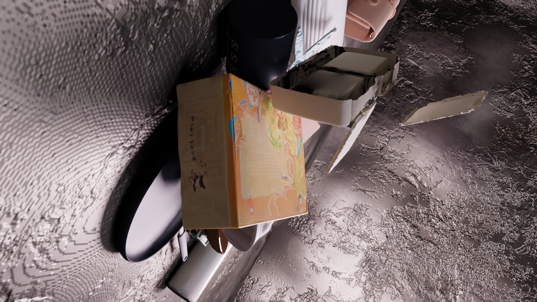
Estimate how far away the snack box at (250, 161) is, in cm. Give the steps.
Endpoints: (230, 73), (230, 228)
True size ≈ 17.9 cm
Apparent size = 228 - 73 = 155 px
Focal length ≈ 380 px
Distance = focal length × true size / apparent size = 380 × 17.9 / 155 = 43.9 cm
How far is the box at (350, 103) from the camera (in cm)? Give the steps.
Endpoints: (271, 83), (486, 93)
True size ≈ 23.6 cm
Apparent size = √((486 - 271)² + (93 - 83)²) = 215 px
Distance = focal length × true size / apparent size = 380 × 23.6 / 215 = 41.7 cm
